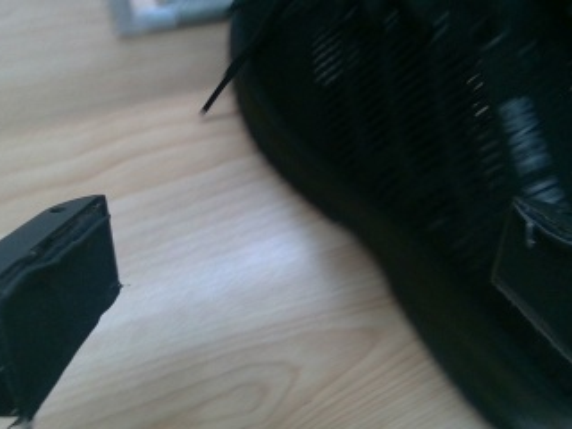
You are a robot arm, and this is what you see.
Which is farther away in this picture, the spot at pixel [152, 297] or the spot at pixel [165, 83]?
the spot at pixel [165, 83]
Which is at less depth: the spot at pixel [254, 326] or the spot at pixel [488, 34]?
the spot at pixel [488, 34]
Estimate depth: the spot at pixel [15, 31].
210 mm
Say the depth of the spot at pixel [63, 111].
191 mm
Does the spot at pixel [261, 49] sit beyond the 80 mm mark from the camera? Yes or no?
yes
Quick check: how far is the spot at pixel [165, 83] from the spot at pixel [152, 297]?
118 mm
